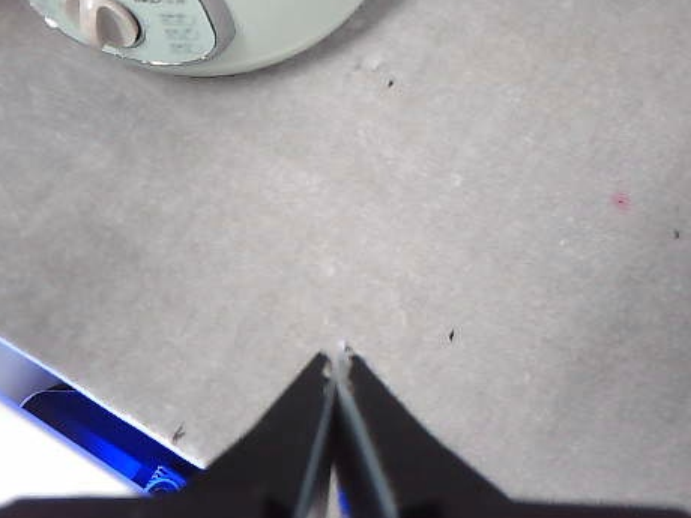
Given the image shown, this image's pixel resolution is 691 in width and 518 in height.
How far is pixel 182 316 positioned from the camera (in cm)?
39.4

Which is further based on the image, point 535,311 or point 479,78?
point 479,78

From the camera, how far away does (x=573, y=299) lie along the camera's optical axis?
1.298ft

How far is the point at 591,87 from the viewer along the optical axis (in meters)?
0.430

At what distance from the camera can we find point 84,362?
386mm

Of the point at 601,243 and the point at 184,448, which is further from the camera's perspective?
the point at 601,243

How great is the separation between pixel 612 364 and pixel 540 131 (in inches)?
5.79

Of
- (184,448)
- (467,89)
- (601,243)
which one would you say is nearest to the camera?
(184,448)

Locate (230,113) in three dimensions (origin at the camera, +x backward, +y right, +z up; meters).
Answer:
(-0.427, -0.073, 0.093)

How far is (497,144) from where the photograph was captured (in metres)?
0.421

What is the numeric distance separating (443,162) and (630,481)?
20.7cm

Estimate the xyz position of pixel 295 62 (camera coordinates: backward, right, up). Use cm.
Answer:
(-43.6, -3.3, 12.8)

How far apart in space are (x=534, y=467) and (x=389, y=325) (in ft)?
0.357

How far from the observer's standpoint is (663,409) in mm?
380

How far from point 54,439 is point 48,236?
0.386 feet

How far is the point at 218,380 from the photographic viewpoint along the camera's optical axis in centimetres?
38.5

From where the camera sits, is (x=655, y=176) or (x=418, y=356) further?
(x=655, y=176)

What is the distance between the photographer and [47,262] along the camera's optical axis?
402 mm

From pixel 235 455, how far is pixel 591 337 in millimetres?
339

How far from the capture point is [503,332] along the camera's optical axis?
391 millimetres

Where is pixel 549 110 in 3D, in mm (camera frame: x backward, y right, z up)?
(-427, 129, 94)

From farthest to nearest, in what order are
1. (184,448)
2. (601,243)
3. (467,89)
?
(467,89) > (601,243) > (184,448)

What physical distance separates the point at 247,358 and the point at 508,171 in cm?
19.4
